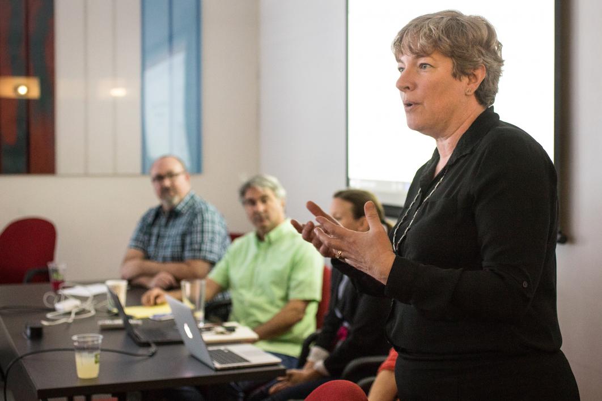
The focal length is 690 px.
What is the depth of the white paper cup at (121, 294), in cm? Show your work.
Opposite edges: (112, 279), (112, 311)
Physical size ≈ 14.2 cm
Size in pixels = 311 - 279 = 32 px
Depth = focal length × physical size / size in pixels = 690 × 14.2 / 32 = 306.2 cm
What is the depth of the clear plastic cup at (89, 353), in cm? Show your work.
Opposite edges: (87, 333), (87, 379)
Physical size ≈ 13.2 cm
Size in pixels = 379 - 333 = 46 px
Depth = focal length × physical size / size in pixels = 690 × 13.2 / 46 = 198.0 cm
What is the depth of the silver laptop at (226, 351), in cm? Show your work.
Opposite edges: (166, 298), (281, 364)
Physical size ≈ 43.2 cm
Size in pixels = √((281 - 166)² + (364 - 298)²) = 133 px
Depth = focal length × physical size / size in pixels = 690 × 43.2 / 133 = 224.1 cm
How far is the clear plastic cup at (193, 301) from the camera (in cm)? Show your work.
Opposite edges: (198, 279), (198, 324)
Physical size ≈ 18.3 cm
Size in pixels = 324 - 279 = 45 px
Depth = focal length × physical size / size in pixels = 690 × 18.3 / 45 = 280.6 cm
